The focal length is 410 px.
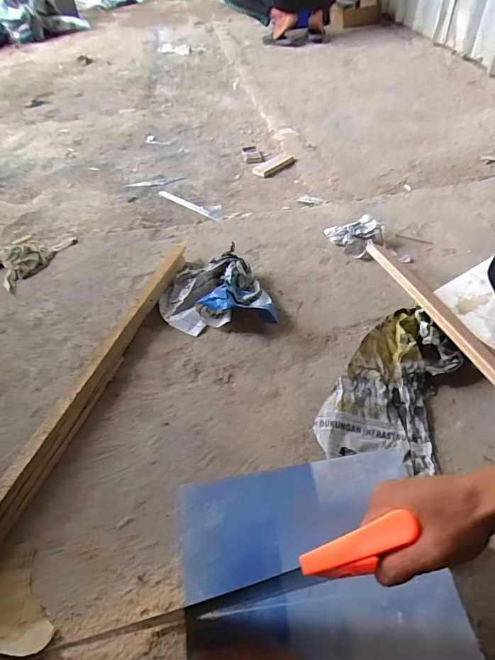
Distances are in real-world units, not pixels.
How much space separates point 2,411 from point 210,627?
52.0 centimetres

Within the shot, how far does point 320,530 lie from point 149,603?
0.24 m

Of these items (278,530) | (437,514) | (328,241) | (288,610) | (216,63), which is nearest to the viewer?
(437,514)

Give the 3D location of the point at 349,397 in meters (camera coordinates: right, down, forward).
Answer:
(0.170, 0.112, 0.680)

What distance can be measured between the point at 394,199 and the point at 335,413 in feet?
2.40

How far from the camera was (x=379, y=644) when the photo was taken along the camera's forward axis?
393 mm

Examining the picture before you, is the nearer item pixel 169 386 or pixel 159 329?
pixel 169 386

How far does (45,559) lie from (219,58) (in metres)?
2.28

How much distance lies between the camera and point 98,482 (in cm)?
62.1

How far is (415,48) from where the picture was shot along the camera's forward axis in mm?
2256

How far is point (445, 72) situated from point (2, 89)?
213.9 cm

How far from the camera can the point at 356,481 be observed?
0.48 meters

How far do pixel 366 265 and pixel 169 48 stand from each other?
199.1cm

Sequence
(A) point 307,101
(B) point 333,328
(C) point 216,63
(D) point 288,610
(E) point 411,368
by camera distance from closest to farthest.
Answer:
(D) point 288,610
(E) point 411,368
(B) point 333,328
(A) point 307,101
(C) point 216,63

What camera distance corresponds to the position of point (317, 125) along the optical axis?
1540mm

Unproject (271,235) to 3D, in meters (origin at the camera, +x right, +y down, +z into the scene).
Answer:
(0.059, -0.236, 1.025)

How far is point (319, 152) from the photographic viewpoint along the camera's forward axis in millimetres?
1422

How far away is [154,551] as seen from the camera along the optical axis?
0.55 m

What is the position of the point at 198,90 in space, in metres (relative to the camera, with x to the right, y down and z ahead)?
(-0.218, -1.059, 1.818)

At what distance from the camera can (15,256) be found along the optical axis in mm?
964

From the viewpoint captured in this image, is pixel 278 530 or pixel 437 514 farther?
pixel 278 530

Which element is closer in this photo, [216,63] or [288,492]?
[288,492]

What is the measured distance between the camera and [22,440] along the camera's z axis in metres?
0.68
